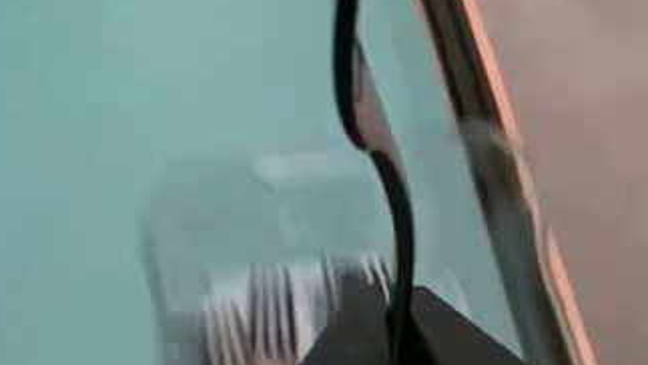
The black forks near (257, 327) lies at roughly 35.0 centimetres from the camera.
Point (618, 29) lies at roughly 172.1 centimetres from the camera.
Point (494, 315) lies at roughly 36.4 centimetres from the camera.
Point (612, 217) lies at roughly 144.8 centimetres from the camera.
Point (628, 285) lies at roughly 136.8 centimetres from the camera.
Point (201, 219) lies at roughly 38.1 centimetres from the camera.
